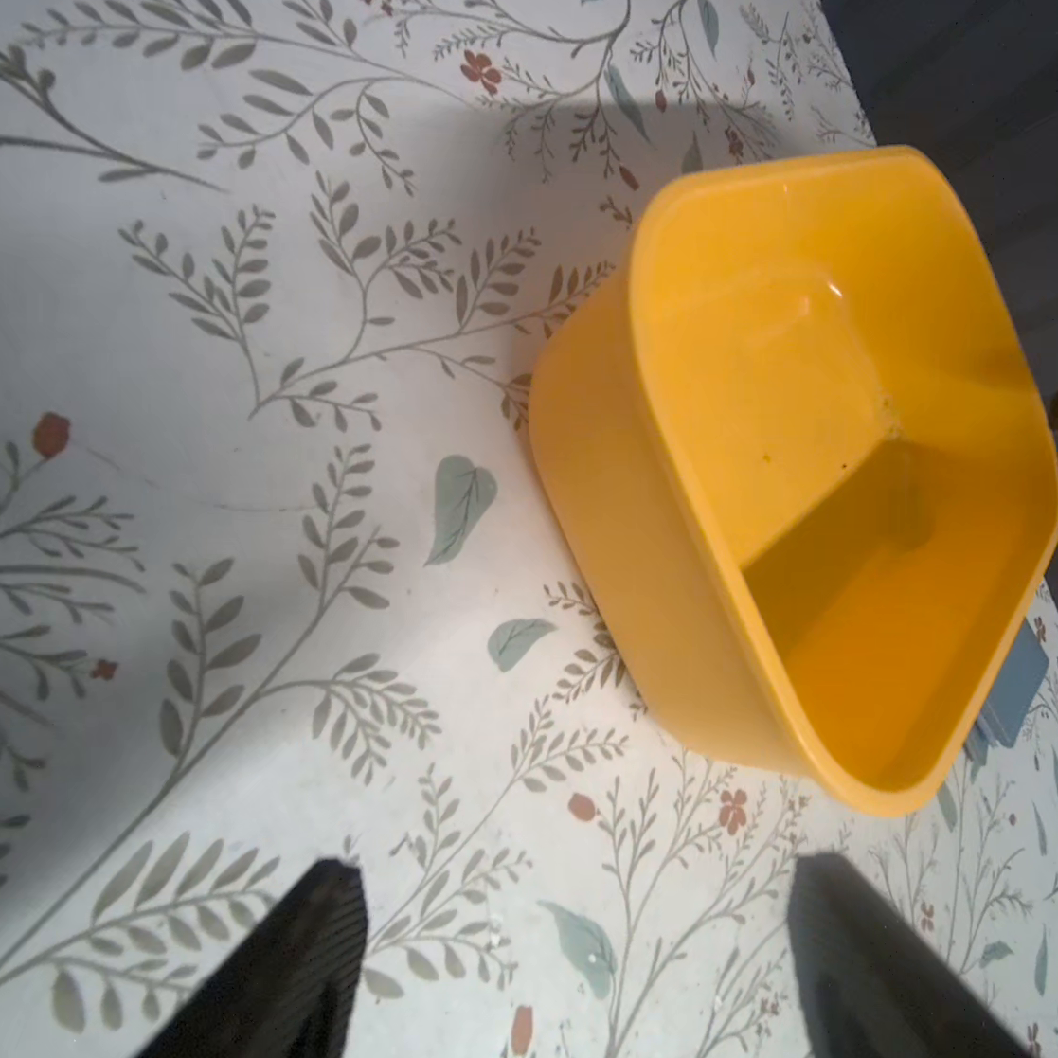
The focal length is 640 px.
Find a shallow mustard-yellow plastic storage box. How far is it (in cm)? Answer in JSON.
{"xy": [795, 454], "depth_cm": 27.4}
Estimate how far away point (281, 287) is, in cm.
15.8
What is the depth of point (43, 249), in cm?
13.0
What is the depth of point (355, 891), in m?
0.09
